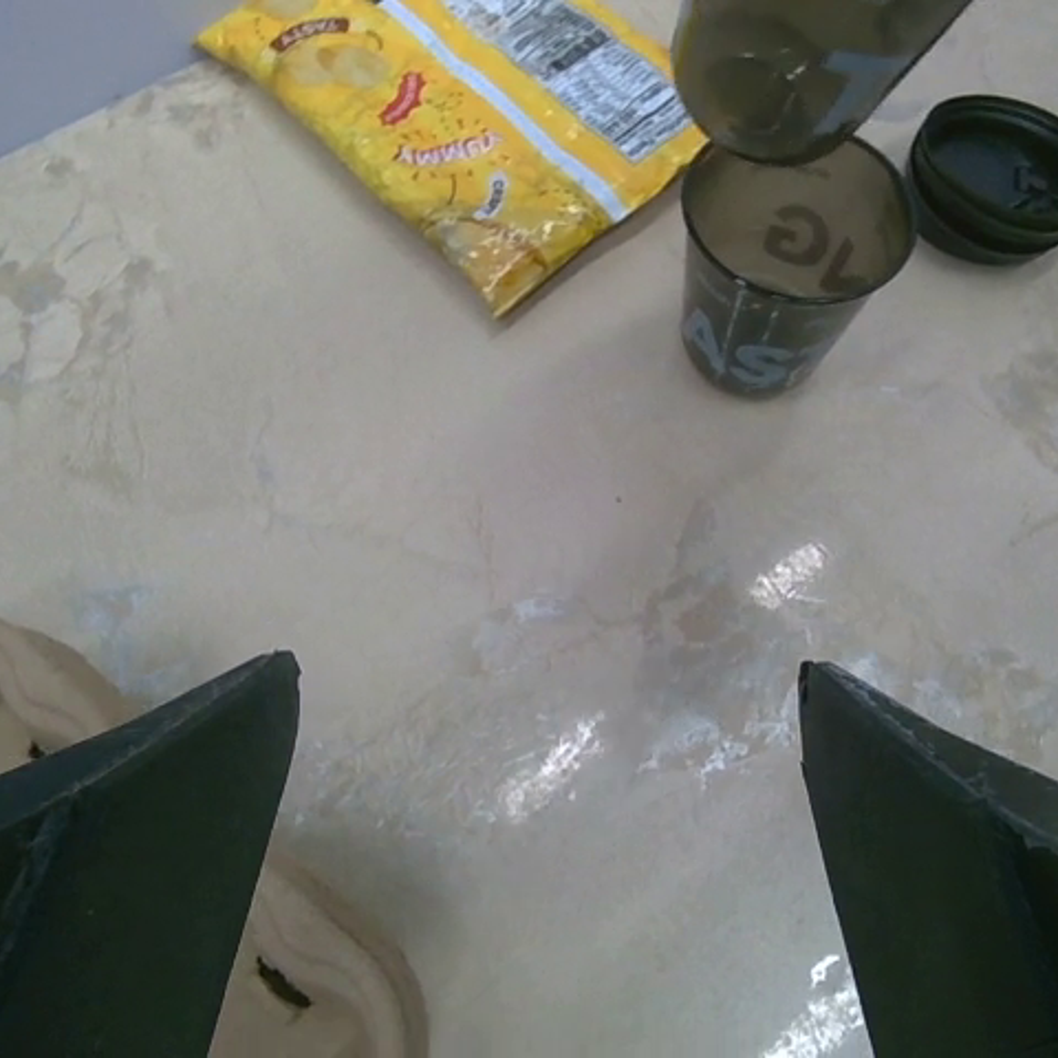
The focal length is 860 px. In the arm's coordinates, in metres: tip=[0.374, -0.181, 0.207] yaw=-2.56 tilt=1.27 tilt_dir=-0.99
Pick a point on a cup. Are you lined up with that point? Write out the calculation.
Cup: pixel (794, 243)
Going straight down, the gripper lands at: (563, 814)
Gap right in the picture ≈ 0.102 m
Gap up in the picture ≈ 0.237 m
Picture right, in the arm's axes = (cos(yaw), sin(yaw)) = (cos(-2.56), sin(-2.56)) = (-0.836, -0.549)
Picture up, in the arm's axes = (-sin(yaw), cos(yaw)) = (0.549, -0.836)
Move = gap right × picture right + gap up × picture up = 0.102 × (-0.836, -0.549) + 0.237 × (0.549, -0.836) = (0.045, -0.254) m
New position = tip + move = (0.374, -0.181) + (0.045, -0.254) = (0.419, -0.435) m
Length of the move = √(0.045² + (-0.254)²) = 0.258 m
Lined up (within 0.02 m)? 0.258 ≥ 0.02, so no
